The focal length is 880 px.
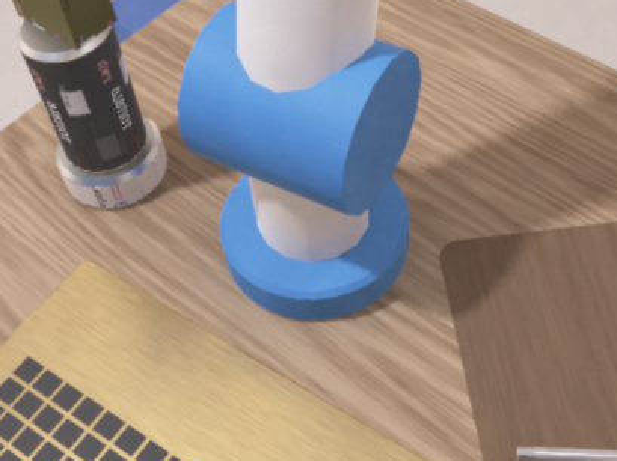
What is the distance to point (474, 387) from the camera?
1.924 ft

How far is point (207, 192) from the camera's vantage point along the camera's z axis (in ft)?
2.312

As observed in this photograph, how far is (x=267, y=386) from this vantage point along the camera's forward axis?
58.4cm

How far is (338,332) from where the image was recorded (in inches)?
24.38

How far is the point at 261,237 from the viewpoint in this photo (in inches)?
24.80

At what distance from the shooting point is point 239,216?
64.3cm

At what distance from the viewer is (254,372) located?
0.591 m
